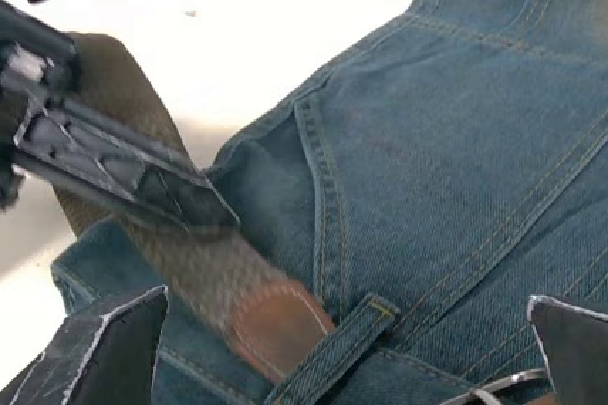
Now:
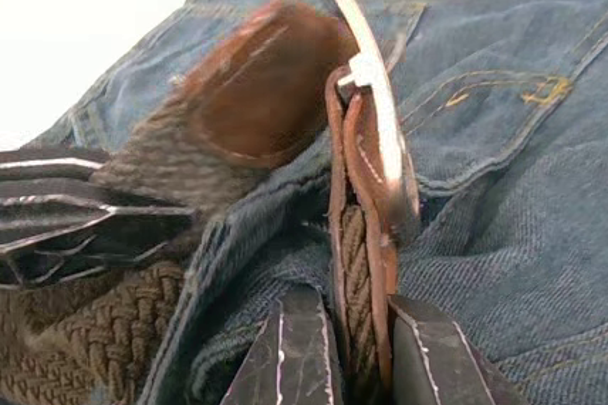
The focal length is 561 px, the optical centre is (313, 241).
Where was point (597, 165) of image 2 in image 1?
out of view
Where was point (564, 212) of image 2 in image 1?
out of view
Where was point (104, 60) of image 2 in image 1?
[323, 50]
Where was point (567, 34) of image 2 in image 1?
out of view
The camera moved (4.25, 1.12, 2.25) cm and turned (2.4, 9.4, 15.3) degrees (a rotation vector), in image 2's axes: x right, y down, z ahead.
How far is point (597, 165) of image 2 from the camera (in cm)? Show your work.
Same point in image 1: out of view, so can't triangulate
Depth by eye ~ 16.0 cm
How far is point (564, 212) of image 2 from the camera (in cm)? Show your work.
Same point in image 1: out of view, so can't triangulate
Depth by eye ~ 15.0 cm
